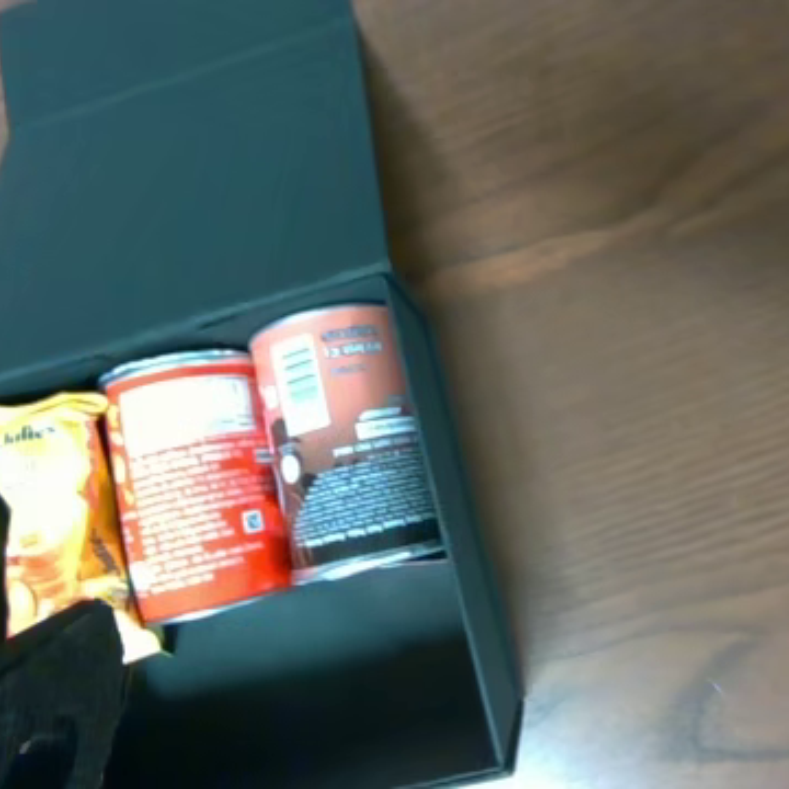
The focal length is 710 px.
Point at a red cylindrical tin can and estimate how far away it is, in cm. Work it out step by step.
Pixel: (187, 439)
Edges: (170, 356), (217, 609)
Span in the image = sqrt((217 - 170)^2 + (609 - 356)^2) = 257 px
True span ≈ 9.9 cm
Depth = focal length * true span / span in the image = 710 * 9.9 / 257 = 27.4 cm
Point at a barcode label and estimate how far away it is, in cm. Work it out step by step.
Pixel: (294, 351)
Edges: (289, 338), (309, 430)
Span in the image = sqrt((309 - 289)^2 + (430 - 338)^2) = 94 px
True span ≈ 3.7 cm
Depth = focal length * true span / span in the image = 710 * 3.7 / 94 = 27.9 cm
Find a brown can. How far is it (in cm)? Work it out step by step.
Pixel: (338, 408)
Edges: (317, 309), (370, 567)
Span in the image = sqrt((370 - 317)^2 + (567 - 309)^2) = 263 px
True span ≈ 9.9 cm
Depth = focal length * true span / span in the image = 710 * 9.9 / 263 = 26.7 cm
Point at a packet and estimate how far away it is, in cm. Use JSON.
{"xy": [36, 439], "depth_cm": 27.6}
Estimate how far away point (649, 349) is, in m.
0.327
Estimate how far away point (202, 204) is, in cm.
30.3
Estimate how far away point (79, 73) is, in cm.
38.5
